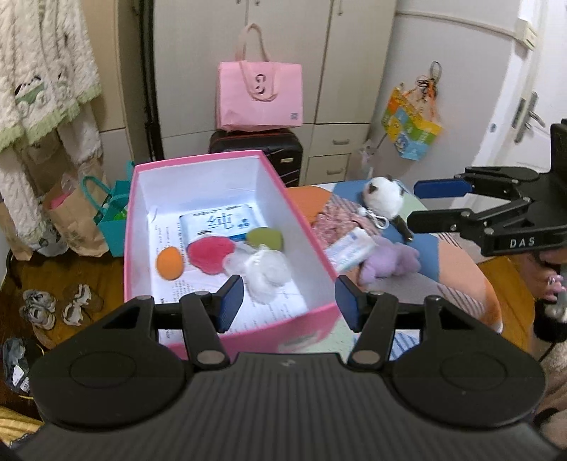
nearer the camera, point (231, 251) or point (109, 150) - Point (231, 251)
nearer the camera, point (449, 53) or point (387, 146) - Point (449, 53)
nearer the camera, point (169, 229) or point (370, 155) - Point (169, 229)
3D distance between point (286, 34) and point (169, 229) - 88.1 centimetres
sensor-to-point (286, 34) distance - 85.1 centimetres
